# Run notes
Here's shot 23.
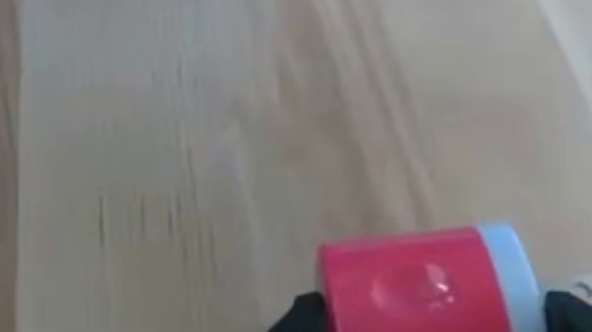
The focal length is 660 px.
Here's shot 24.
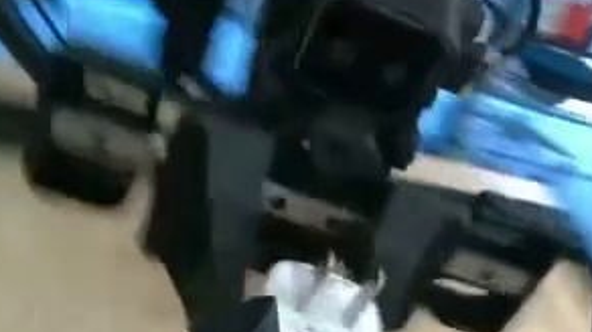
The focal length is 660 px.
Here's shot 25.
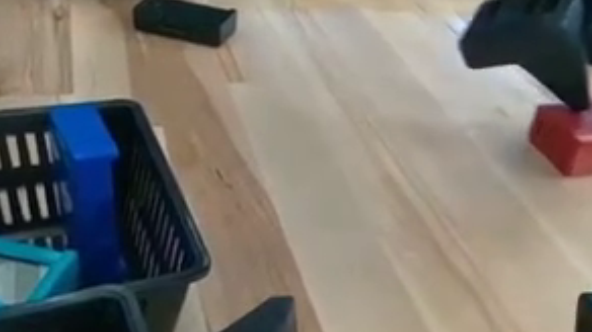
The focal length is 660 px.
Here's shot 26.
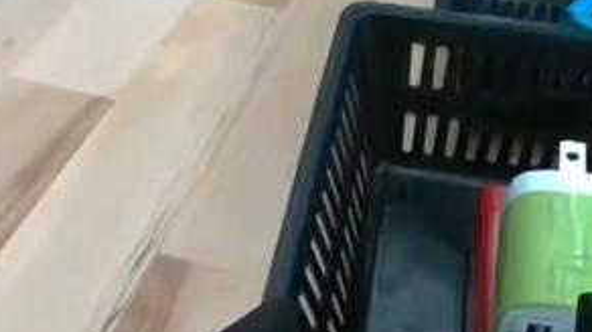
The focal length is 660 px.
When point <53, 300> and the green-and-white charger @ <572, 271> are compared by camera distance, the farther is point <53, 300>.
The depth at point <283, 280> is 13.0 cm.
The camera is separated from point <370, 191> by 20.4 cm.
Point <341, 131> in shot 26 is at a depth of 17.3 cm.
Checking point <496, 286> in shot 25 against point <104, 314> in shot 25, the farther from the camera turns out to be point <496, 286> in shot 25.
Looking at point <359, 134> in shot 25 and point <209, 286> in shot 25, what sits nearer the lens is point <209, 286> in shot 25.
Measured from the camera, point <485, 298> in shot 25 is 28.0 cm away.
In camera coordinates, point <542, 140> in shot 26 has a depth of 19.7 cm.
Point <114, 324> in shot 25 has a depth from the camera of 19.2 cm.
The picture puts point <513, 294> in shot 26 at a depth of 12.5 cm.
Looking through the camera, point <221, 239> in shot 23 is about 13.6 cm away.
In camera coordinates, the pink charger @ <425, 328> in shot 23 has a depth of 9.5 cm.
